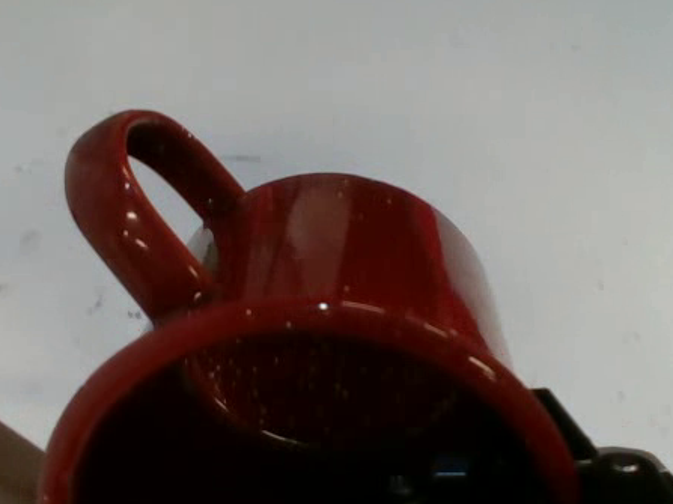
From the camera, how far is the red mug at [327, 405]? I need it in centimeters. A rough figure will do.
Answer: 21 cm
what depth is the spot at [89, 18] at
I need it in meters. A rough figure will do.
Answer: 0.69 m
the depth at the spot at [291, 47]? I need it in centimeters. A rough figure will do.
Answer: 64 cm
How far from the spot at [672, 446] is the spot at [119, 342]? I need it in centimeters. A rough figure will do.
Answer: 31 cm
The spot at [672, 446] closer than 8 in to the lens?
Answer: no
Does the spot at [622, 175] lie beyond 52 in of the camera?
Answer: no
